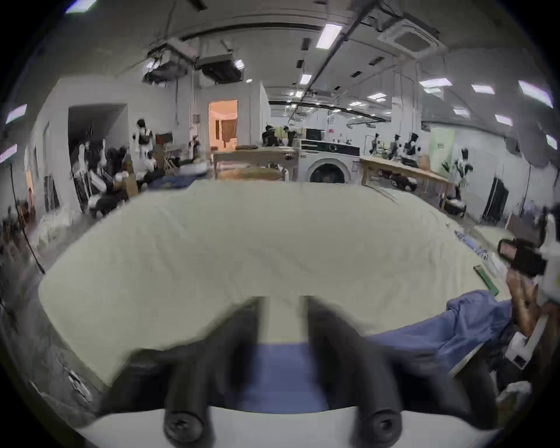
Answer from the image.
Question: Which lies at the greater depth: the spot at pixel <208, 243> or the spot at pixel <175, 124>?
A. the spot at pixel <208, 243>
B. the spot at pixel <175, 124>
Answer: B. the spot at pixel <175, 124>

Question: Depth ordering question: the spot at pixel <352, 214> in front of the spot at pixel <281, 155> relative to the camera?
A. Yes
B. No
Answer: A. Yes

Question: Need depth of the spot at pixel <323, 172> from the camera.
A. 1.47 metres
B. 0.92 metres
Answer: A. 1.47 metres

